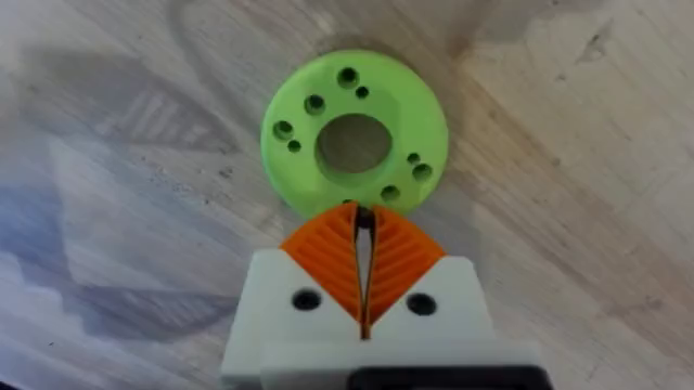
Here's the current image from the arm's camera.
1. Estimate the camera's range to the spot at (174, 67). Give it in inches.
7.2 inches
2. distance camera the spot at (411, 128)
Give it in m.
0.184 meters
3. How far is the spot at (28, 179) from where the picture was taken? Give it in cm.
20.8 centimeters
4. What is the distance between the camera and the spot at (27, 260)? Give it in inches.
9.1 inches
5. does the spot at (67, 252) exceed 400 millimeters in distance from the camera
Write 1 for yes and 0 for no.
0
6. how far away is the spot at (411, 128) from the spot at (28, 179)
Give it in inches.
7.9 inches
